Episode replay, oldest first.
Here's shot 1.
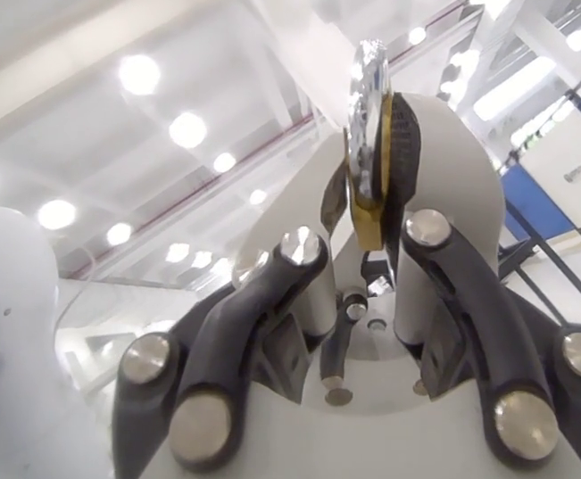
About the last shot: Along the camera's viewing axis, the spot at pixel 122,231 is 6.21m out.
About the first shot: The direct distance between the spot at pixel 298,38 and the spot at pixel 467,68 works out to 3.98m.
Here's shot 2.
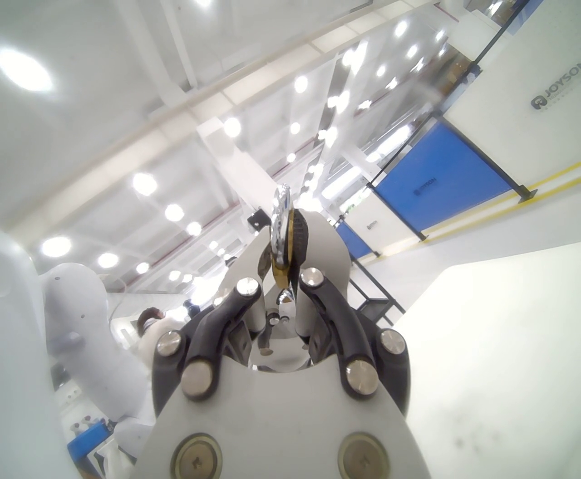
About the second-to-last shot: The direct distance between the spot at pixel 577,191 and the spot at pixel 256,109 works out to 3.67m.
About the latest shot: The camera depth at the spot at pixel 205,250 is 6.52m.
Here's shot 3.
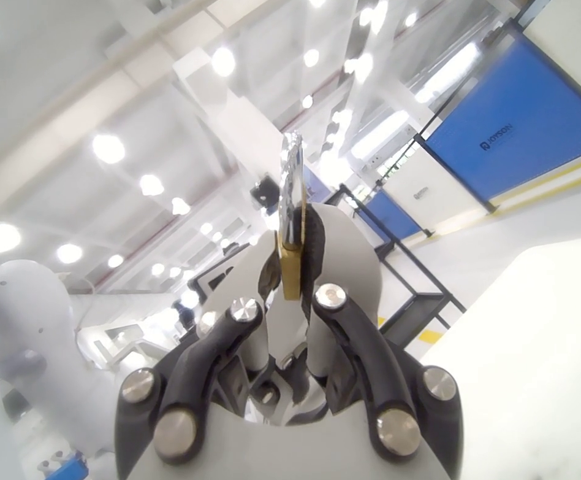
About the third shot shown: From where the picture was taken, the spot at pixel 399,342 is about 1.23m away.
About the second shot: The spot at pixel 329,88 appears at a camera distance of 4.76m.
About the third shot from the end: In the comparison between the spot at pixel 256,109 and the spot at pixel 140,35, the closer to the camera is the spot at pixel 140,35.
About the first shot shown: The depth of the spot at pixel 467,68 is 5.92m.
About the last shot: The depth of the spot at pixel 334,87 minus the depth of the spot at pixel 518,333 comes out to 5.23m.
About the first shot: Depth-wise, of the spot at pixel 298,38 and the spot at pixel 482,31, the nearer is the spot at pixel 298,38.
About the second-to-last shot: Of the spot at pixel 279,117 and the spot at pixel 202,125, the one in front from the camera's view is the spot at pixel 202,125.
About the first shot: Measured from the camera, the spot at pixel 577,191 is 3.24m away.
